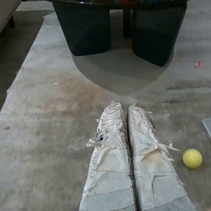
The camera sees the table seen at column 89, row 30 at a depth of 121.1 centimeters.
From the image, the width of the ball seen at column 192, row 158 is estimated at 6.7 centimeters.
Relative to the camera, the rug seen at column 59, row 156 sits at a depth of 87.6 centimeters.
